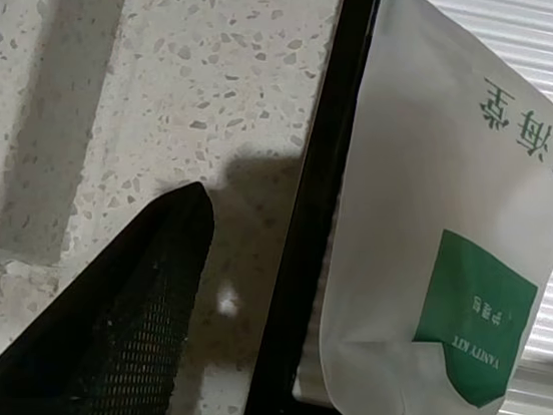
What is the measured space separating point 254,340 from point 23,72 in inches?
4.02

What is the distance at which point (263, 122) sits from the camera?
22.7 cm

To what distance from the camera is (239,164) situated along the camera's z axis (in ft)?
0.736

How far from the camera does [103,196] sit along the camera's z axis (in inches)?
9.01

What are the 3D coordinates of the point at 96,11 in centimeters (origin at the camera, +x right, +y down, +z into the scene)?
(-5.6, -6.3, 22.7)

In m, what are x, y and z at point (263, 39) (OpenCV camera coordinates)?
(-0.003, -0.058, 0.235)

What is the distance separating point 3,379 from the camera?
0.258 ft

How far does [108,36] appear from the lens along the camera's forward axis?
0.235m

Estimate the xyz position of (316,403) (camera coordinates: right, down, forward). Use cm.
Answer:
(0.9, 4.3, 14.0)

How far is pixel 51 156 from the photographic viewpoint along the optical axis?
0.212 metres

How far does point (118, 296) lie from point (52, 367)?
1.3 centimetres

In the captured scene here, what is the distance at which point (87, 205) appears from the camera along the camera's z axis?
229 mm

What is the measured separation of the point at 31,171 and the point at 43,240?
0.023m

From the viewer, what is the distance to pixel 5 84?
0.646ft

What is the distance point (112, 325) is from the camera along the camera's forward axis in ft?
0.282
